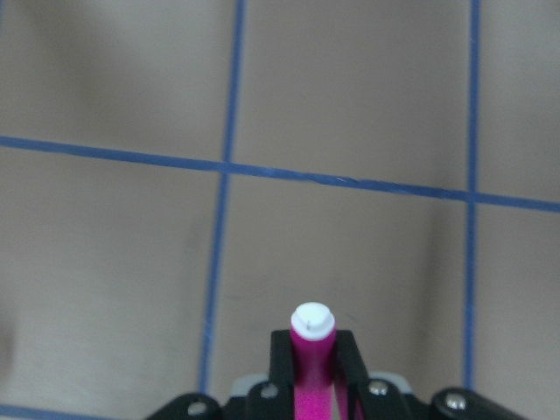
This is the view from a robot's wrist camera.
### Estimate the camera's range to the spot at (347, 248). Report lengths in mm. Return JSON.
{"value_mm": 381}

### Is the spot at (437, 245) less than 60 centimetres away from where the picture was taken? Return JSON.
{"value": true}

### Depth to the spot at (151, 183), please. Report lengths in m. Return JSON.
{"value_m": 0.385}

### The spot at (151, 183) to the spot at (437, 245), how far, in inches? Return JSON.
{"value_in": 10.9}

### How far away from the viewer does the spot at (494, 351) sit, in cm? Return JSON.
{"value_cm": 37.3}

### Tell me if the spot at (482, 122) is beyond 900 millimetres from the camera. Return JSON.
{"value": false}

